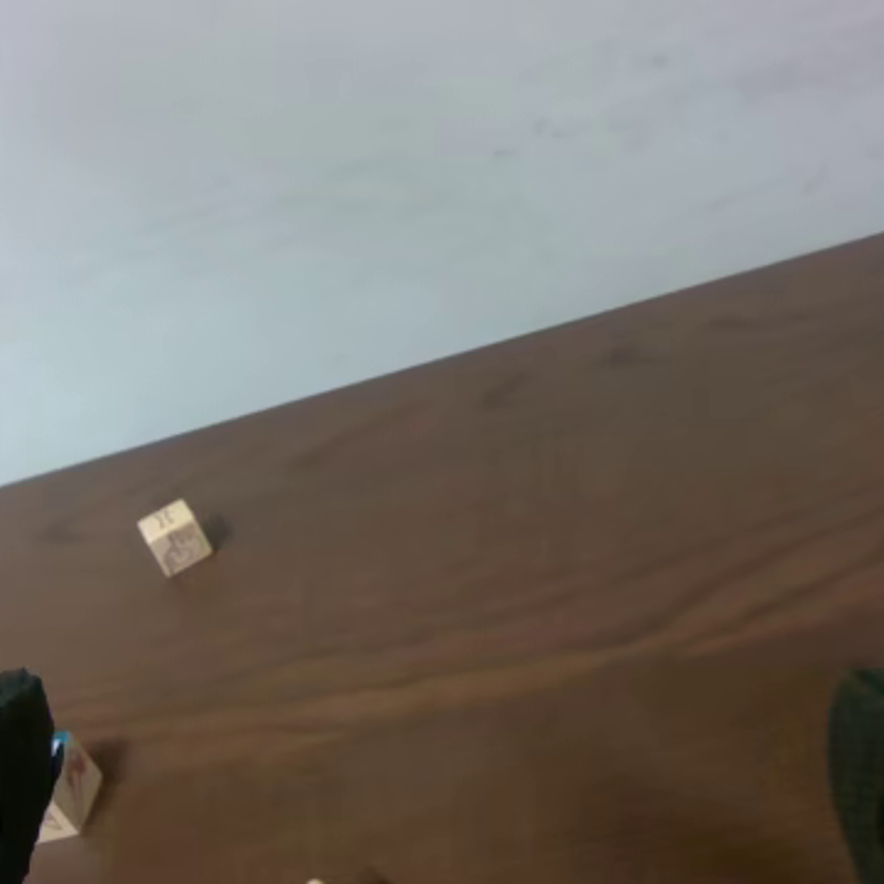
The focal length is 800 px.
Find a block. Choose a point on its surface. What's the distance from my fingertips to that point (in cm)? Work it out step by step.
Where the fingertips would meet: pixel (425, 731), depth: about 9.5 cm
Block: pixel (170, 529), depth: about 46.6 cm
Forward = object depth - fingertip depth = 46.6 - 9.5 = 37.1 cm
Right of the fingertips: about -15.0 cm
Down from the fingertips: about 1.8 cm
Total distance = sqrt(forward^2 + right^2 + down^2) = sqrt(37.1^2 + (-15.0)^2 + 1.8^2) = 40.1 cm
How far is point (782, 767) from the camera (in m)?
0.266
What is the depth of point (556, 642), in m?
0.344
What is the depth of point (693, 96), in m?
0.559
